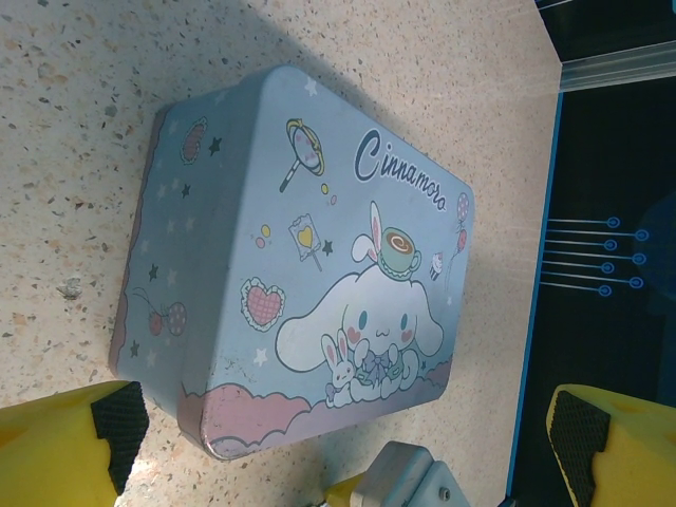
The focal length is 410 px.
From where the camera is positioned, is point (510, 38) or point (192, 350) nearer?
point (192, 350)

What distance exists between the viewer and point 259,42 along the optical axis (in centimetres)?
21.3

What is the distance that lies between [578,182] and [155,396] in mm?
753

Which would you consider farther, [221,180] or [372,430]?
[372,430]

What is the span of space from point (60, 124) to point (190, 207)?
60 mm

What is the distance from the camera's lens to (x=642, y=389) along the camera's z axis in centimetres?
60.4

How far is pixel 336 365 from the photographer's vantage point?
0.540ft

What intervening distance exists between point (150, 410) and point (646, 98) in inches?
31.87

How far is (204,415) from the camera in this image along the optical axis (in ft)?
0.395

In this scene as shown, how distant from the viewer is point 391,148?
0.180 metres

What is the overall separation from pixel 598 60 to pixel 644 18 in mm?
93

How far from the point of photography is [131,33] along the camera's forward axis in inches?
6.50

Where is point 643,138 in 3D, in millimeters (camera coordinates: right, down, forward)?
(487, -182, 648)

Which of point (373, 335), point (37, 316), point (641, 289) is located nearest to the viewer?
point (37, 316)

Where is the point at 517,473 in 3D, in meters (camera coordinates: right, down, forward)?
(0.304, 0.374, 0.690)

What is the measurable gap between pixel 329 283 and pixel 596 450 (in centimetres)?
9.9

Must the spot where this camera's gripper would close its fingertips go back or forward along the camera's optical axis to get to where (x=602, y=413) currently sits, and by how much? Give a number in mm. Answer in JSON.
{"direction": "back", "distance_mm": 17}

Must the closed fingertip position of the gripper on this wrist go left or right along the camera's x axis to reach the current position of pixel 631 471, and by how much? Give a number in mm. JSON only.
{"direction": "right", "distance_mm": 48}

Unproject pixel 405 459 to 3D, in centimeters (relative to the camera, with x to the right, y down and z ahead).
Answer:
(3.3, 10.1, 19.9)

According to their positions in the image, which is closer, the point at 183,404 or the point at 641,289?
the point at 183,404

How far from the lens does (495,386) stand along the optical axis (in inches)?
21.93

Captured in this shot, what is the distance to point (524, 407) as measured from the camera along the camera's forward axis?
0.698 m

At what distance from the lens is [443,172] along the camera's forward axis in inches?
8.68

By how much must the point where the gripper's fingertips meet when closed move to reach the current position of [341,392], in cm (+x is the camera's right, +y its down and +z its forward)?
(0.0, 2.3, 7.6)

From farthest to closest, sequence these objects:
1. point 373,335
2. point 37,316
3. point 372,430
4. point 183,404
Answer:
point 372,430 > point 373,335 > point 37,316 > point 183,404

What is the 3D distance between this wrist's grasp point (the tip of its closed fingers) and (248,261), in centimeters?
5.4

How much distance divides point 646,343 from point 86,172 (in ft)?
2.421
